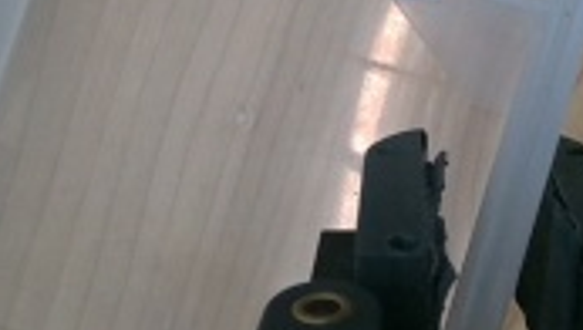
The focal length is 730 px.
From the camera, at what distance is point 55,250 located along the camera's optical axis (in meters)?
0.20

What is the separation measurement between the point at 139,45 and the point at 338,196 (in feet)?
0.22

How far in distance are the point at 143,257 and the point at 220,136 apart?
0.119 feet

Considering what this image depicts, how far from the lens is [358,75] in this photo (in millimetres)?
179

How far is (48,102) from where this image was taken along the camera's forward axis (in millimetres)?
205

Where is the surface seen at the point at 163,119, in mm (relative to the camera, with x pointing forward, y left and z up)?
(194, 32, 12)

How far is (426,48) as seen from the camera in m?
0.17

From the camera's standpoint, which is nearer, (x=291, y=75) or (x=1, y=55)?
(x=291, y=75)

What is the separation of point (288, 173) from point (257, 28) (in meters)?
0.04

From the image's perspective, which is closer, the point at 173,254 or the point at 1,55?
the point at 173,254

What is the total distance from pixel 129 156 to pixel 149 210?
0.050ft

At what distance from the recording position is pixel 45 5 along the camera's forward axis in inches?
8.17

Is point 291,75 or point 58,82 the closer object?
point 291,75

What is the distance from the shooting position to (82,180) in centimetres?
20.0

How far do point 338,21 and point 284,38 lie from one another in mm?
14

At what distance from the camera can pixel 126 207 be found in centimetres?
19.5

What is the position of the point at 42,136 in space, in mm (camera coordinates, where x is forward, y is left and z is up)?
(205, 65, 8)

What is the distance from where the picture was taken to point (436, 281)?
0.08 meters

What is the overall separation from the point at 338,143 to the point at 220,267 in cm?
4.2

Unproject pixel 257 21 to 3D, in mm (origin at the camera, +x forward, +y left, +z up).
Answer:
(188, 8, 36)

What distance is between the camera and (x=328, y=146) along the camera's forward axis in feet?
0.59
